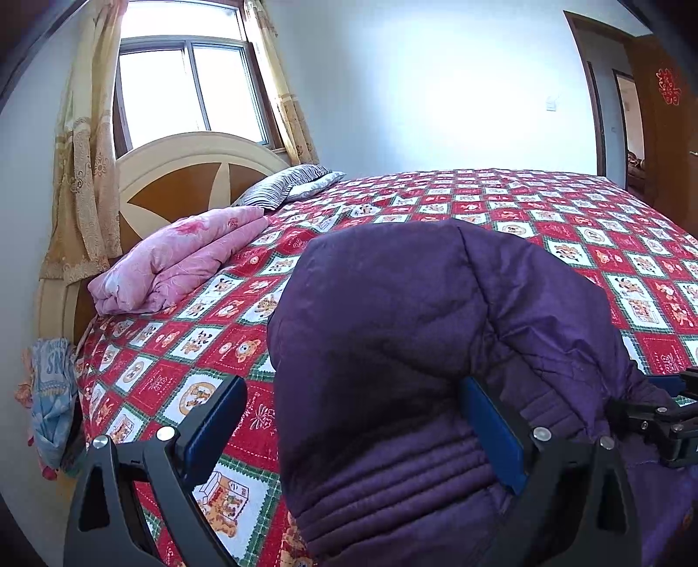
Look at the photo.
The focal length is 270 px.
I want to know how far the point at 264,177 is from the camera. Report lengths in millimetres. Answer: approximately 1431 mm
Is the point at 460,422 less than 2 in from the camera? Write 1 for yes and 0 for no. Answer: 0
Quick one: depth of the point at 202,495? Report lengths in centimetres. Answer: approximately 15.4 cm
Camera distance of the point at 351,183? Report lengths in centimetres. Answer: approximately 131.0 cm
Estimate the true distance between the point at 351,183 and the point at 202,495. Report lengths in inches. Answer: approximately 55.0 in
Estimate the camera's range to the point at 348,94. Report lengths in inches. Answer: approximately 68.6 in
